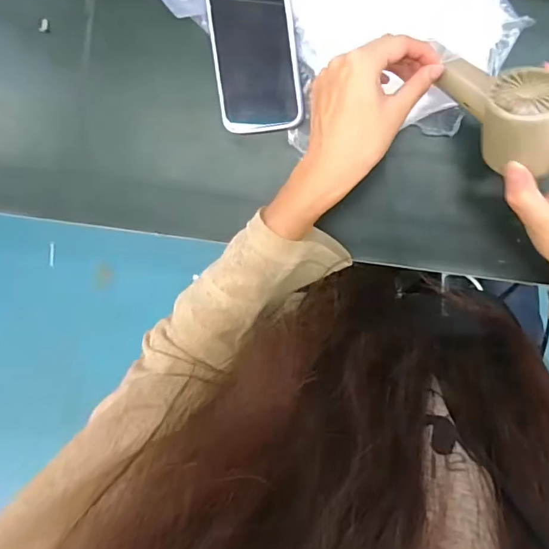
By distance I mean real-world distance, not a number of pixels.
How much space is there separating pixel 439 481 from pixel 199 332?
0.672ft

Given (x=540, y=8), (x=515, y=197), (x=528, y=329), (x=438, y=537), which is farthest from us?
(x=528, y=329)

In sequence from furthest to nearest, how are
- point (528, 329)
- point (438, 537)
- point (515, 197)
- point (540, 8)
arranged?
1. point (528, 329)
2. point (540, 8)
3. point (515, 197)
4. point (438, 537)

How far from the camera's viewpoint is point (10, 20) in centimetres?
48.5

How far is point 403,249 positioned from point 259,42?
245mm

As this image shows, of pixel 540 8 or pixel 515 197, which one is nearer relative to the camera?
pixel 515 197

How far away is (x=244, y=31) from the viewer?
40.2 cm

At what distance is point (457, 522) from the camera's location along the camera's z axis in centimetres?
23.3

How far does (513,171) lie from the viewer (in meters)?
0.277

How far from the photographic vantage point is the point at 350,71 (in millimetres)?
296

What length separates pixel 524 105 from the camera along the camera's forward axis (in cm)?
25.5

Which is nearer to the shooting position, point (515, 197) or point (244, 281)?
point (515, 197)

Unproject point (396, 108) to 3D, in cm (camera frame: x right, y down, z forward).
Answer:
(8.9, -12.3, 31.2)

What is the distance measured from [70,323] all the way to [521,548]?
1.745 m

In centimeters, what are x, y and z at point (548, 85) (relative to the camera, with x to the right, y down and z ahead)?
(17.6, -12.2, 25.2)

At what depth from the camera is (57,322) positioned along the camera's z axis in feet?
5.800

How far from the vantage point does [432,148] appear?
417mm

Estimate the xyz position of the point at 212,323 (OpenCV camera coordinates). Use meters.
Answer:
(-0.042, 0.033, 0.376)

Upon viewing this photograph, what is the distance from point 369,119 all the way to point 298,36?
6.15 inches

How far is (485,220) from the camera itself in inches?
16.55

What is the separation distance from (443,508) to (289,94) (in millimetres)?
336

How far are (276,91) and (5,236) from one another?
1.437 m
